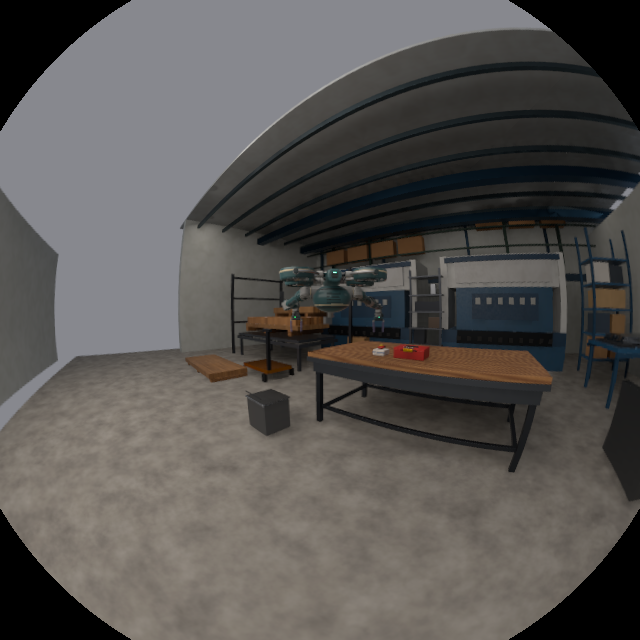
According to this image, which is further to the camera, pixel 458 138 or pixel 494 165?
pixel 494 165

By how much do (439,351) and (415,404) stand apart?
3.257 ft

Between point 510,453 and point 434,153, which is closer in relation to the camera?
point 510,453

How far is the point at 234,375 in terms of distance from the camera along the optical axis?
4.047m

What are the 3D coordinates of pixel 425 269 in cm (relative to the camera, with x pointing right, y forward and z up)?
(312.4, 601.3, 149.6)

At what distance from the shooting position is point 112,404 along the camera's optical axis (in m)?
2.075

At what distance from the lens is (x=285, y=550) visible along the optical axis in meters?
0.738

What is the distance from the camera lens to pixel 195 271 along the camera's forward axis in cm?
670.0

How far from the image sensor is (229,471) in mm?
1420

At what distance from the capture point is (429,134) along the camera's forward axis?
9.010 feet

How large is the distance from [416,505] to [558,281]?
211.89 inches

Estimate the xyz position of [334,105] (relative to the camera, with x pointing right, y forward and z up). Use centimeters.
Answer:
(22.8, 236.0, 336.8)

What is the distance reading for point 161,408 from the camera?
2.348m

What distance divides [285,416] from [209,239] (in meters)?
7.127

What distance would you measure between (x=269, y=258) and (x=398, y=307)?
19.028 ft

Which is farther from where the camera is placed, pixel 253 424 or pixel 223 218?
pixel 223 218

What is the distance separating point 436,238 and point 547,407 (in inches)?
271.90

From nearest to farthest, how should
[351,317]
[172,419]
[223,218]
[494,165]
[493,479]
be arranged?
[493,479]
[172,419]
[494,165]
[351,317]
[223,218]

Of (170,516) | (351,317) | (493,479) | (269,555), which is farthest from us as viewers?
(351,317)

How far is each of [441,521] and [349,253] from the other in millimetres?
9174

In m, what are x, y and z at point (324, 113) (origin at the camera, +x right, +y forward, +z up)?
(0.074, 2.554, 3.374)

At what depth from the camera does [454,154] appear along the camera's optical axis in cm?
297.4

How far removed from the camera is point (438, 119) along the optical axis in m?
2.301
